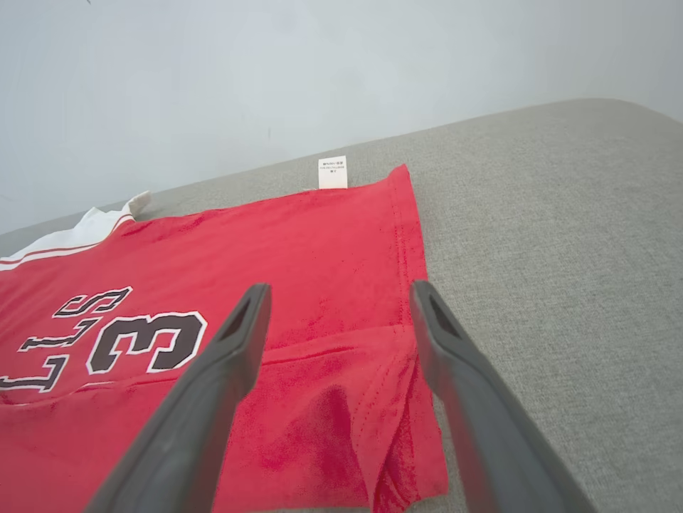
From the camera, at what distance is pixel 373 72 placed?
54.6 cm

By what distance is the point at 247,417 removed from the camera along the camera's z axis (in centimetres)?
17.6

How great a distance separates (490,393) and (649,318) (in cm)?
15.6

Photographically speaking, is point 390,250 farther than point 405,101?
No

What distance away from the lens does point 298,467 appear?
0.152 m

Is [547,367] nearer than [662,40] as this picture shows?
Yes

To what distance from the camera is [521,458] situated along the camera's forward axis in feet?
0.183

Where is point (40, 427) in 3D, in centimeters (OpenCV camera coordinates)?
(-17.9, 10.1, 20.0)

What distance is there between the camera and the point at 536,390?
0.153 metres

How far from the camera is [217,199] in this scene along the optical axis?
15.50 inches

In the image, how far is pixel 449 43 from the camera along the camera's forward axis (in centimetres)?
51.8

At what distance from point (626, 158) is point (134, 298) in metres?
0.400

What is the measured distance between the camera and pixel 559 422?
0.463 feet

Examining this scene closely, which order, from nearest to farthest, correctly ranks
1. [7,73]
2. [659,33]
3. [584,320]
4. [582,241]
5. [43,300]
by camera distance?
[584,320] → [582,241] → [43,300] → [659,33] → [7,73]

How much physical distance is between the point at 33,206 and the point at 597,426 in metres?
0.961

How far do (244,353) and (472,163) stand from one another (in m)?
0.292

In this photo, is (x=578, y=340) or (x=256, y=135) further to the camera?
(x=256, y=135)

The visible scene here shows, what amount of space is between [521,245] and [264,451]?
19.1 cm

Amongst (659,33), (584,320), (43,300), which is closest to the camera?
(584,320)

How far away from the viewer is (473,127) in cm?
39.1

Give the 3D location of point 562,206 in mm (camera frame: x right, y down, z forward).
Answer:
(154, -35, 240)

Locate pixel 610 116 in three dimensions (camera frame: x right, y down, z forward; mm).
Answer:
(270, -141, 344)

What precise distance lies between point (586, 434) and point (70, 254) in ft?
1.408
